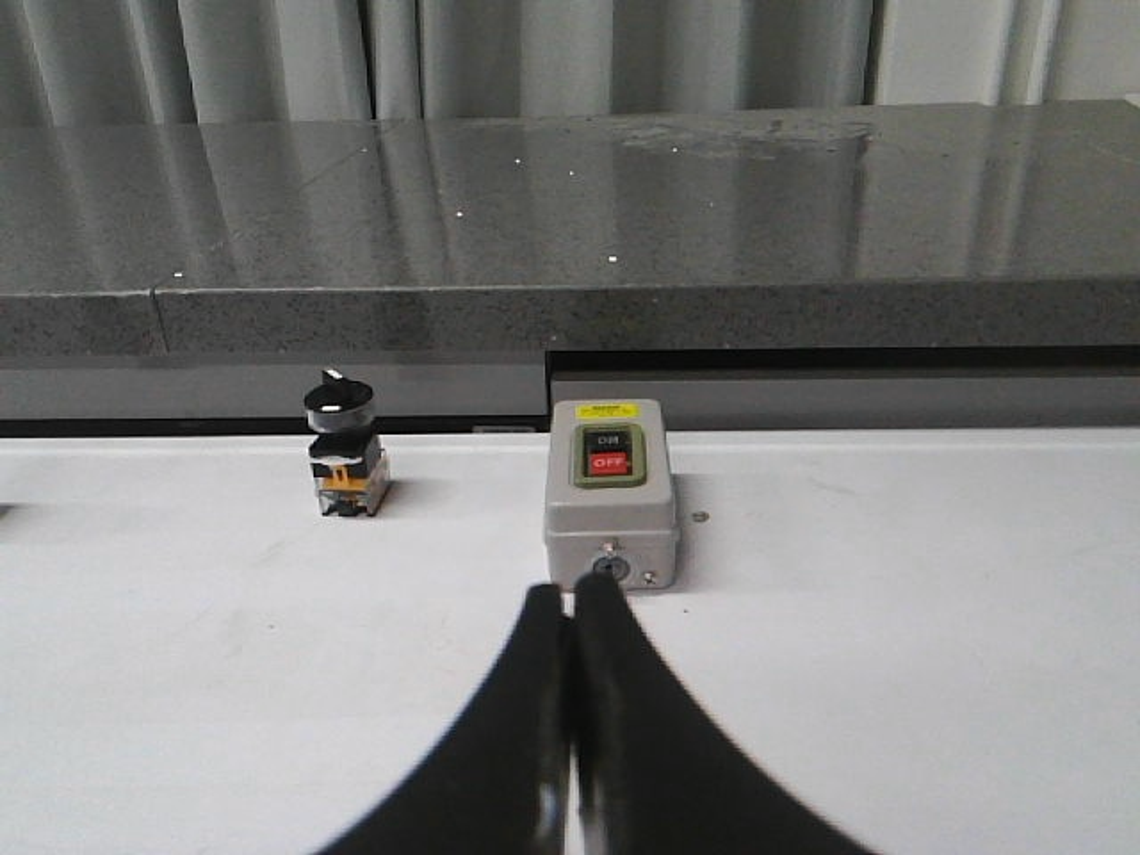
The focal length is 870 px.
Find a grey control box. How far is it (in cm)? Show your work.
Position in the image: (611, 506)
Endpoints: (545, 494), (674, 494)
Apparent size = 674 - 545 = 129 px
Real size ~ 5.6 cm
Depth = focal length * real size / apparent size = 870 * 5.6 / 129 = 37.8 cm
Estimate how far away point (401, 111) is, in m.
1.05
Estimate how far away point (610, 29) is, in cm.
102.4
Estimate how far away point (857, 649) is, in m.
0.36
